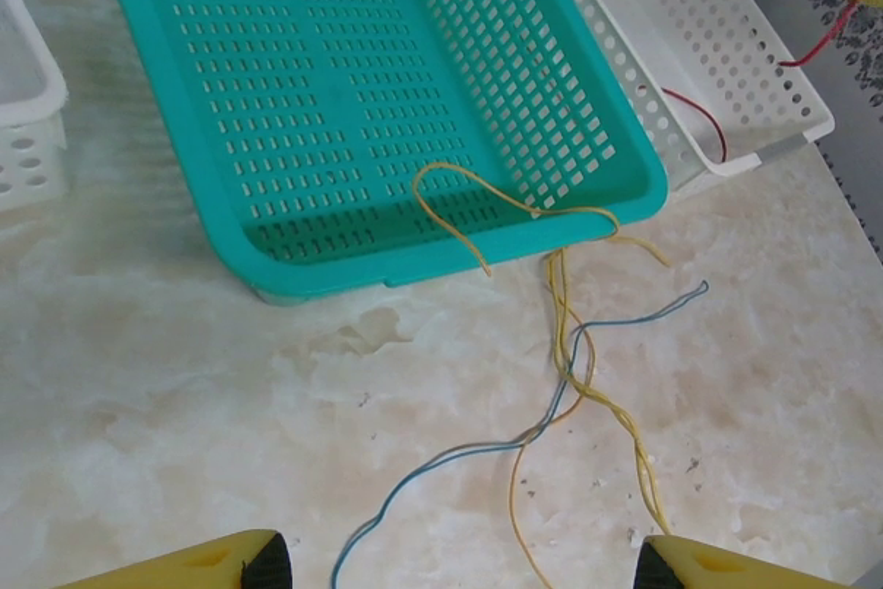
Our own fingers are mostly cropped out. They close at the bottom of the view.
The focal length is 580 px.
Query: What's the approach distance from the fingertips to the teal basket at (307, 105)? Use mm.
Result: Approx. 343 millimeters
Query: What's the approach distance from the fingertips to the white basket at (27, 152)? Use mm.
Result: Approx. 197 millimeters
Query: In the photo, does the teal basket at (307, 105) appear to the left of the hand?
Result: Yes
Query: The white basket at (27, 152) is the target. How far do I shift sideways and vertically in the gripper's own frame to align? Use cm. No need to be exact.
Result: Left by 20 centimeters and up by 4 centimeters
